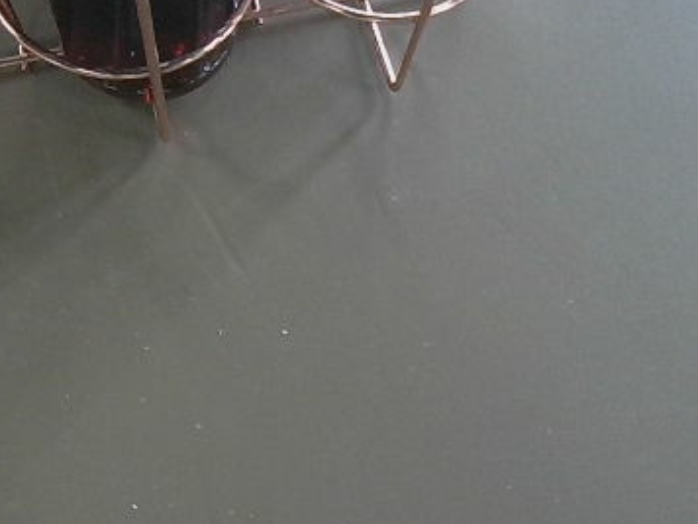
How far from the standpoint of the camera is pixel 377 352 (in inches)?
12.75

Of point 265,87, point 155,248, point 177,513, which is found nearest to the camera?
point 177,513

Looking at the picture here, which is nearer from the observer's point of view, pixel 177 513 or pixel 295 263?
pixel 177 513

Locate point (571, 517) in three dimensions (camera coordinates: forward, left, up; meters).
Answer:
(0.318, -0.076, -0.087)

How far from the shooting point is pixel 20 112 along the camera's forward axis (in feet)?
1.079

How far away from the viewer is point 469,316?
1.087 feet

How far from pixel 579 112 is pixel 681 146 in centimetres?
4.3

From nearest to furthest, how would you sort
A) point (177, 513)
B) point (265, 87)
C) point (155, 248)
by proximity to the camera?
point (177, 513) → point (155, 248) → point (265, 87)

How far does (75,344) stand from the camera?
0.311 meters

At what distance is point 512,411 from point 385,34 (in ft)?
0.497

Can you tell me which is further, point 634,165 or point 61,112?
point 634,165

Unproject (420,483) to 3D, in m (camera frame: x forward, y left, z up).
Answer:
(0.315, -0.024, -0.075)

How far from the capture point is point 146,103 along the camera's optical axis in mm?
335

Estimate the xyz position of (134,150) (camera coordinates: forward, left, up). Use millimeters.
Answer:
(331, 78, 41)

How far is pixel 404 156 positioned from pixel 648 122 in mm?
101

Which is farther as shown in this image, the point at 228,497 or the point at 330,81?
the point at 330,81

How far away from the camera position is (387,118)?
34.7cm

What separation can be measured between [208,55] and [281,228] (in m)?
0.067

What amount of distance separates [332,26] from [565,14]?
97 millimetres

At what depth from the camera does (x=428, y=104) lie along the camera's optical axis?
350mm

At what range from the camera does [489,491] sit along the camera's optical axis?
1.040 ft

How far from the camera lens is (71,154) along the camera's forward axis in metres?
0.328

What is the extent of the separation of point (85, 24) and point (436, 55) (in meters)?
0.140
